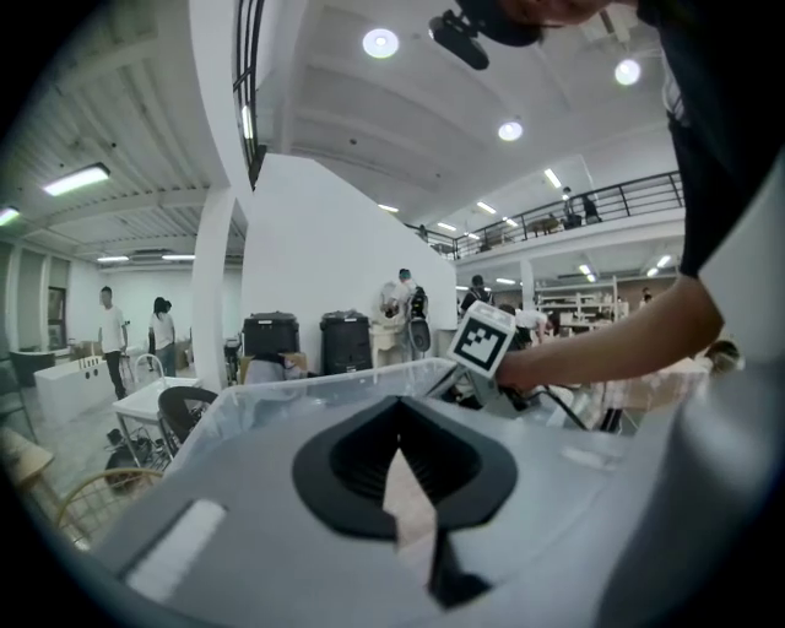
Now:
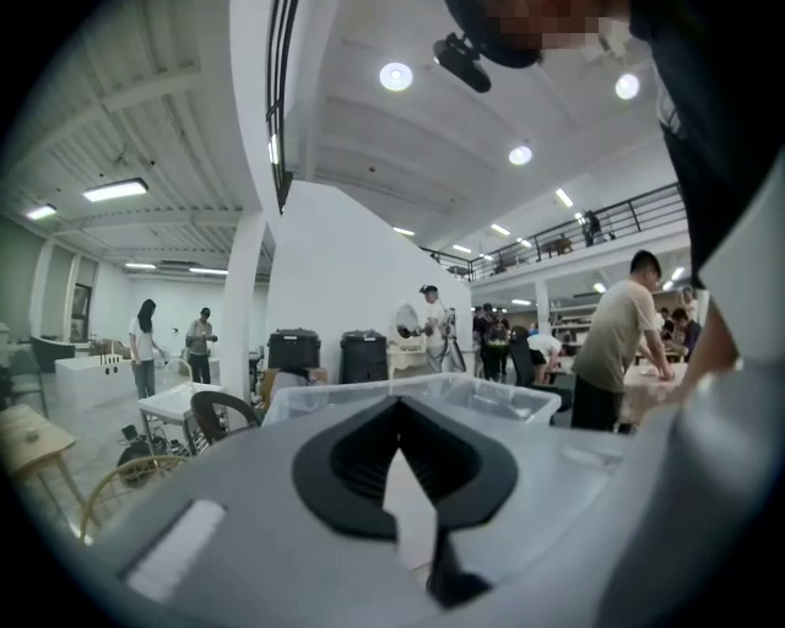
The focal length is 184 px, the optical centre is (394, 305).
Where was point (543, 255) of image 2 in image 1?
[530, 234]
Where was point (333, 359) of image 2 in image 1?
[312, 343]
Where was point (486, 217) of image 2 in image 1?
[472, 195]
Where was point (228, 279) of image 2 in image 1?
[196, 263]
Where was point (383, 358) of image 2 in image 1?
[365, 339]
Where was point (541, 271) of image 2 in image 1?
[527, 250]
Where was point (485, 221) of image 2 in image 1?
[470, 199]
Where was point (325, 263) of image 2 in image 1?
[302, 240]
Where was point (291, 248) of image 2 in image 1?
[264, 226]
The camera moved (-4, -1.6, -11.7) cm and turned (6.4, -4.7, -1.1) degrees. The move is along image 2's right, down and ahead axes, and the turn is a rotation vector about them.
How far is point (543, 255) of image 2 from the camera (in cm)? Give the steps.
Match in image 1: (530, 234)
Lens distortion: too large to triangulate
Depth ≈ 454.1 cm
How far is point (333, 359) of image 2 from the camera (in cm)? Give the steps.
Match in image 1: (312, 343)
Lens distortion: small
With the camera's turn undone = (312, 343) rotated by (-6.4, 4.7, 1.1) degrees = (327, 362)
Disparity in x = 327 - 333 = -6 px, too small to triangulate
Depth ≈ 254.5 cm
